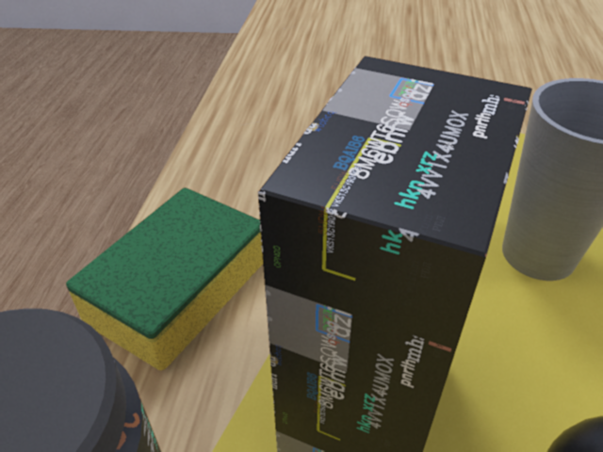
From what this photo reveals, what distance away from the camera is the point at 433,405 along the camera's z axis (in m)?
0.18

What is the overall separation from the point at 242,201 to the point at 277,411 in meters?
0.20

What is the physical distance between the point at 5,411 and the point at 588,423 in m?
0.21

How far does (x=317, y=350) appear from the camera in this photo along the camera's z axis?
18.9 centimetres

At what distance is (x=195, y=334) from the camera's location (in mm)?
317

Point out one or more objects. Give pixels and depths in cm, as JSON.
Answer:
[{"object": "sponge", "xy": [169, 276], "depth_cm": 30.6}, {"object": "box", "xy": [381, 250], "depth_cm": 14.6}]

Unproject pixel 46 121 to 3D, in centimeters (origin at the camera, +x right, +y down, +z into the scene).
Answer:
(-90.4, -36.9, 196.0)

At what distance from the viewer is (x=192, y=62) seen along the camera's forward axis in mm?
2285

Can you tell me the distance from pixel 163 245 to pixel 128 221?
131.9 cm

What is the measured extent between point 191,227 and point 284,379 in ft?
0.49

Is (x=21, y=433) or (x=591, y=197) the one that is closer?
(x=21, y=433)

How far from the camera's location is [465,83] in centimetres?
19.2

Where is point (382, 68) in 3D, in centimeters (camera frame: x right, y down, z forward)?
(2.9, -5.7, 20.1)

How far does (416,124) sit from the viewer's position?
0.569 ft

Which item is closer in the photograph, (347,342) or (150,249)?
(347,342)

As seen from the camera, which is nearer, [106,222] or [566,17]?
[566,17]

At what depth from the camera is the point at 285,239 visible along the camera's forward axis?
0.521 ft

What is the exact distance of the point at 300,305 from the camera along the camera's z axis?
17.6cm
